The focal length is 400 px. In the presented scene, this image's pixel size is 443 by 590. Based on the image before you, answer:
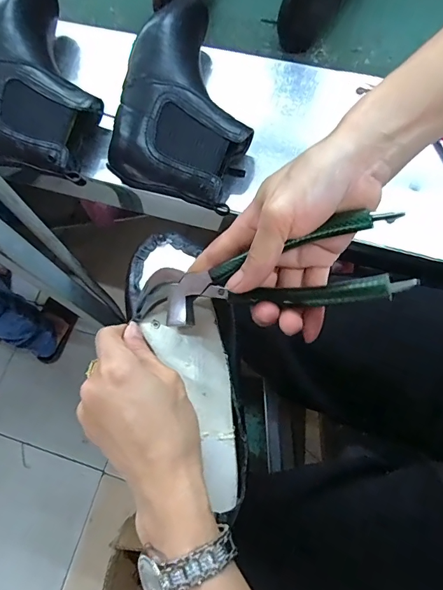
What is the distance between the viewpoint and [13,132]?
0.467 metres

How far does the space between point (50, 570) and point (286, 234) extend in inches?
49.21

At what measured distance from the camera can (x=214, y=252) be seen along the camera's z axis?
0.289m

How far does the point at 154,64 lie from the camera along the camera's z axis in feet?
1.461

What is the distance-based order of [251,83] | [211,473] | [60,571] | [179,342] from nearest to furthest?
[211,473], [179,342], [251,83], [60,571]

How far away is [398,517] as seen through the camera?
15.60 inches

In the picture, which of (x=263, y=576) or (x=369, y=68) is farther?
(x=369, y=68)

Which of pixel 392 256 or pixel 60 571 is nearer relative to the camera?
pixel 392 256

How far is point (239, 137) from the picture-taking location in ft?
1.494

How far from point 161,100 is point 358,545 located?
50.7 centimetres

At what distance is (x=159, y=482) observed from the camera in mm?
222

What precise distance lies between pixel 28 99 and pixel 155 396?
421 mm

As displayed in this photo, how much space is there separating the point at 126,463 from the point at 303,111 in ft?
1.534

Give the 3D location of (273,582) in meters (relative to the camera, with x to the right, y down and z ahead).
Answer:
(0.049, 0.271, 0.374)

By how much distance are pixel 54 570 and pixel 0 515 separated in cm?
21.4

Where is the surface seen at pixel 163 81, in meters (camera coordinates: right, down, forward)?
(-0.065, -0.239, 0.447)

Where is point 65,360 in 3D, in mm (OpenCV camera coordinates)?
(-487, 205, 1240)

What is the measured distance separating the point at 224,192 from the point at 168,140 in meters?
0.087

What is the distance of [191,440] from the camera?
241mm

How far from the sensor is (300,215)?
23.5 cm

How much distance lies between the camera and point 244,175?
49.2cm

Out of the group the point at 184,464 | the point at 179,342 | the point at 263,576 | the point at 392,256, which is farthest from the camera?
the point at 392,256

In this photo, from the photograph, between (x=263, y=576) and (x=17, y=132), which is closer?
(x=263, y=576)
